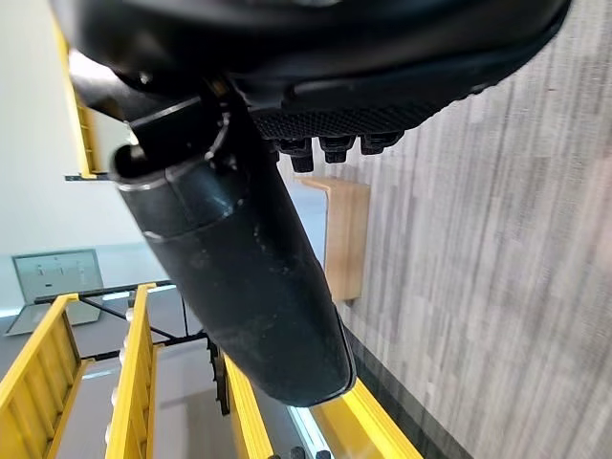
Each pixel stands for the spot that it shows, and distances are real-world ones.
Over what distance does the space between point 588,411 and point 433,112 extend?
2.680 feet

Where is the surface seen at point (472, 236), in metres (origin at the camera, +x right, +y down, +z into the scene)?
(0.445, 0.000, 0.763)

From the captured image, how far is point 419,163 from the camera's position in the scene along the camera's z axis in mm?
905

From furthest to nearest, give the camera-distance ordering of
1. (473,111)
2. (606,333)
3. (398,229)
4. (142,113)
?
1. (398,229)
2. (473,111)
3. (606,333)
4. (142,113)

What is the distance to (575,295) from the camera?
0.572 metres

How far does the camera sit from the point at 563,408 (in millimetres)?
602

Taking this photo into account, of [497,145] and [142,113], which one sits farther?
[497,145]

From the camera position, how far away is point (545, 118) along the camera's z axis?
23.17 inches

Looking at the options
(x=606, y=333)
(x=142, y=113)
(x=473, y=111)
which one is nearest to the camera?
(x=142, y=113)

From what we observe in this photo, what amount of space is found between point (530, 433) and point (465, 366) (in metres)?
0.193

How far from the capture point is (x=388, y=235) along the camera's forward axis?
1064 mm

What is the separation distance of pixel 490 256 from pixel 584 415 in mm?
364

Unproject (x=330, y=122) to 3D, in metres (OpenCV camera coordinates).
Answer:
(0.007, -0.031, 0.079)

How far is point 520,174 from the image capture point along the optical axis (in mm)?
643

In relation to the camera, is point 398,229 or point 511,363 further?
point 398,229

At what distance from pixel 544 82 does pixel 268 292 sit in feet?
2.581

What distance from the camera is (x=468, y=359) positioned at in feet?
2.653

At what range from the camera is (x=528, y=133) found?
621 mm

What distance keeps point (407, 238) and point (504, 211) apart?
1.067 ft

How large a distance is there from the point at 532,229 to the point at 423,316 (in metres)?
0.432

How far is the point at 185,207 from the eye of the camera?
0.053 m

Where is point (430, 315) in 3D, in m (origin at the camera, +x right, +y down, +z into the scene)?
(0.402, 0.249, 0.917)

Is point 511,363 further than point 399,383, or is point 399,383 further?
point 399,383
